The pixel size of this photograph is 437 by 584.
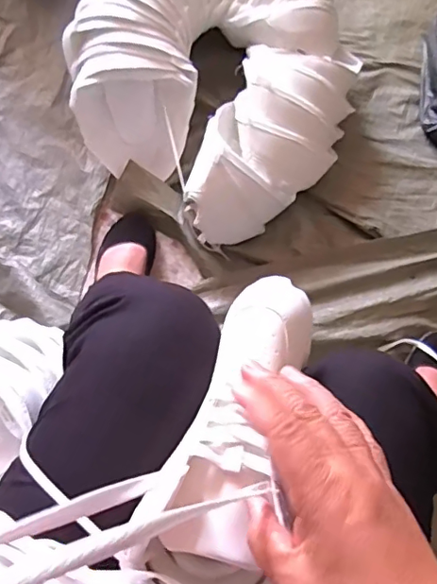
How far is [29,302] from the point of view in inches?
32.92

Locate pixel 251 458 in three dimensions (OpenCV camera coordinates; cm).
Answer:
(2.1, 10.4, 32.8)

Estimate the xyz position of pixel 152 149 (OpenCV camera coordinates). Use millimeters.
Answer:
(-117, -249, 958)

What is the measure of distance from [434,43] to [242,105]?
0.409 meters

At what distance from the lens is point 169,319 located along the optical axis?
389 millimetres

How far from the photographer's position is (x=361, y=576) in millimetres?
247

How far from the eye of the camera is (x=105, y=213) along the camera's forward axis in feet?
3.076

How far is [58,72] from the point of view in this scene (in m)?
1.024

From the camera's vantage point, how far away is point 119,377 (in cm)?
38.2

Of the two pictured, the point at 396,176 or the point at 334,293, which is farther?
the point at 396,176

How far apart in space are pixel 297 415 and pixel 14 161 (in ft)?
2.759

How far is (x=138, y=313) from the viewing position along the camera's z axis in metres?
0.395

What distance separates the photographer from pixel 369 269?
90.0 centimetres

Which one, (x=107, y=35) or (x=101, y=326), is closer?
(x=101, y=326)

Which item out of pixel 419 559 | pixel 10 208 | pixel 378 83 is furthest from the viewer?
pixel 378 83

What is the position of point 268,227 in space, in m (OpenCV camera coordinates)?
(0.085, -0.109, 0.924)

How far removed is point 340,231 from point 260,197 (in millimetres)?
154

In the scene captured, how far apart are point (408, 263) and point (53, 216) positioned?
61.1 cm

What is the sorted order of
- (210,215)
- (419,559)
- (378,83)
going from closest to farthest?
(419,559) < (210,215) < (378,83)

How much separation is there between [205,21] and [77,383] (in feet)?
2.491

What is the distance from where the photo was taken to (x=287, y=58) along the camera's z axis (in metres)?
0.870

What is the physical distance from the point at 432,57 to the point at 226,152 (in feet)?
1.526

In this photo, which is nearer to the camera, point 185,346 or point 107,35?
point 185,346
